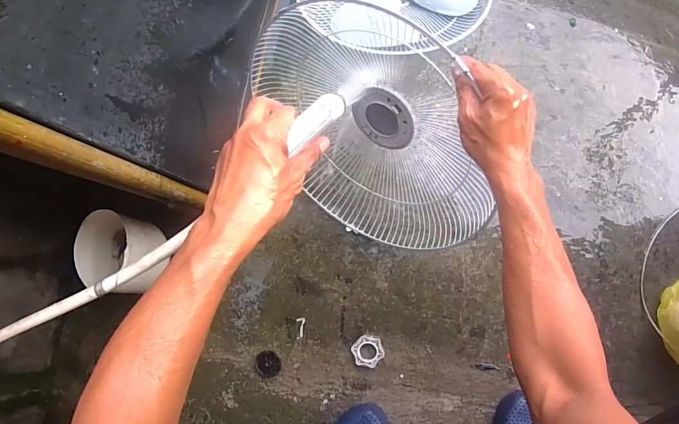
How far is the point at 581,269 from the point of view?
25.05 inches

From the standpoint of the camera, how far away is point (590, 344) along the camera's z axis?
29.7 centimetres

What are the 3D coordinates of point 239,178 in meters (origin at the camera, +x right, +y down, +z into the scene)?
(-0.082, -0.028, 0.319)

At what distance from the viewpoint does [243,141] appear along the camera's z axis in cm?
33.0

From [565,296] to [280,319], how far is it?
512mm

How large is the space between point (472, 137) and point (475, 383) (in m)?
0.472

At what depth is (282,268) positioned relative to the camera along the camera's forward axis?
2.358 ft

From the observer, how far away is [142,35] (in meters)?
0.407

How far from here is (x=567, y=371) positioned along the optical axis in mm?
296

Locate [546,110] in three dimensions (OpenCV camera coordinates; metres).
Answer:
(0.409, -0.210, 0.697)

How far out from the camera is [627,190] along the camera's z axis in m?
0.634

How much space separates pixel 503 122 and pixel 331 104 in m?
0.165

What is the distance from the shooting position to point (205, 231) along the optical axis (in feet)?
0.989

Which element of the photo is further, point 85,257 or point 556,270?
point 85,257

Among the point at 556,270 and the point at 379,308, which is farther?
the point at 379,308

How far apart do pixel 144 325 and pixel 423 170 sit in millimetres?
555

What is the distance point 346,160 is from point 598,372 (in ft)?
1.714

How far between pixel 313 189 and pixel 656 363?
0.782 meters

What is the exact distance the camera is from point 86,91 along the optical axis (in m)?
0.337

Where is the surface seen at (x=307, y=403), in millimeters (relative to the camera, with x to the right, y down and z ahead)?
(-60, 347, 657)
